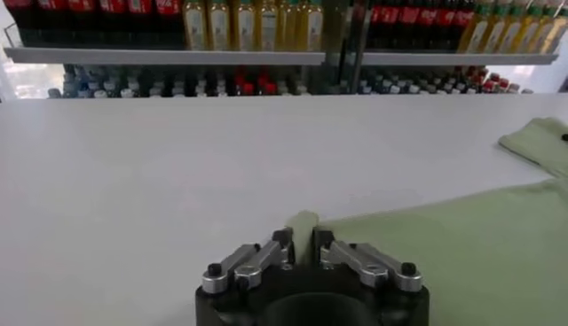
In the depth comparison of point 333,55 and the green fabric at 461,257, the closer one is the green fabric at 461,257.
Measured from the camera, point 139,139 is 33 centimetres away.
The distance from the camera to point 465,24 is 103 centimetres.
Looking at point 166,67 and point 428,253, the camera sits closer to point 428,253.
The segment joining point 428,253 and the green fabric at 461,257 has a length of 3 centimetres.
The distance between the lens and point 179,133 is 34 centimetres.
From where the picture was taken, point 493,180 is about 32 centimetres away.
